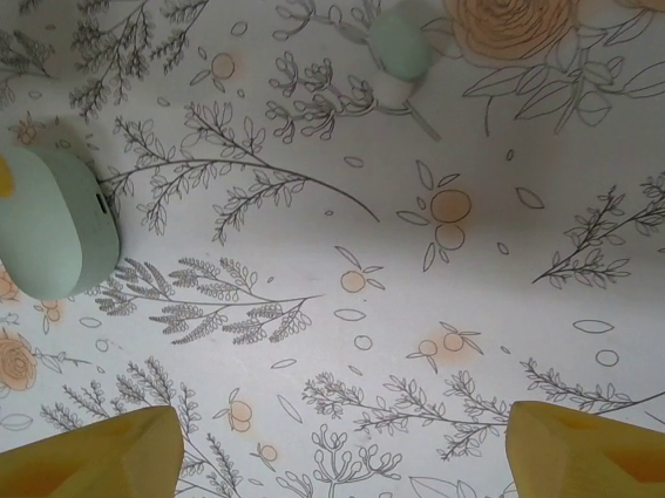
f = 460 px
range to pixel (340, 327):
0.167m.
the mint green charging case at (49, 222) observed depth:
0.167m.
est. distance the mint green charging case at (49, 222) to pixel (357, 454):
0.143m.
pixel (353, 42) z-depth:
0.150m.
